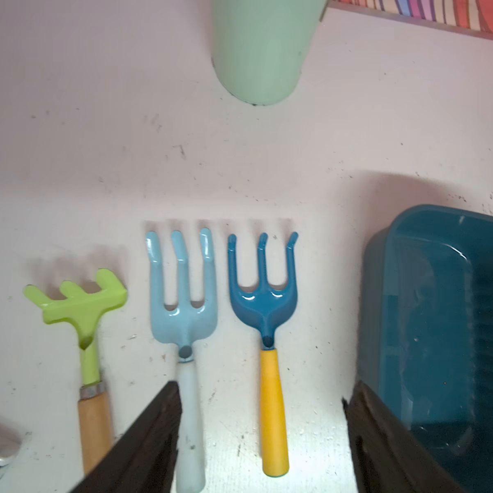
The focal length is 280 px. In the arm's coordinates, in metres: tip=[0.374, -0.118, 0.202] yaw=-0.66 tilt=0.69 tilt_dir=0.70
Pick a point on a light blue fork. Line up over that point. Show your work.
Light blue fork: at (181, 325)
Going straight down, the gripper lands at: (231, 336)
Offset right in the picture ~ -0.049 m
Offset up in the picture ~ 0.010 m
Picture right, in the arm's axes = (cos(yaw), sin(yaw)) = (cos(-0.66), sin(-0.66)) = (0.790, -0.613)
Picture up, in the arm's axes = (-sin(yaw), cos(yaw)) = (0.613, 0.790)
Move = offset right * picture right + offset up * picture up = -0.049 * (0.790, -0.613) + 0.010 * (0.613, 0.790) = (-0.033, 0.038) m
Goal = tip + move = (0.374, -0.118) + (-0.033, 0.038) = (0.341, -0.080) m
Distance to move = sqrt((-0.033)**2 + 0.038**2) = 0.050 m
Already lined up (within 0.02 m)? 0.050 >= 0.02, so no
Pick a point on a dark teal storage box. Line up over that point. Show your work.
Dark teal storage box: at (450, 337)
Going straight down, the gripper lands at: (231, 336)
Offset right in the picture ~ 0.247 m
Offset up in the picture ~ -0.006 m
Picture right, in the arm's axes = (cos(yaw), sin(yaw)) = (cos(-0.66), sin(-0.66)) = (0.790, -0.613)
Picture up, in the arm's axes = (-sin(yaw), cos(yaw)) = (0.613, 0.790)
Move = offset right * picture right + offset up * picture up = 0.247 * (0.790, -0.613) + (-0.006) * (0.613, 0.790) = (0.191, -0.156) m
Goal = tip + move = (0.374, -0.118) + (0.191, -0.156) = (0.565, -0.274) m
Distance to move = sqrt(0.191**2 + (-0.156)**2) = 0.247 m
Already lined up (within 0.02 m)? 0.247 >= 0.02, so no
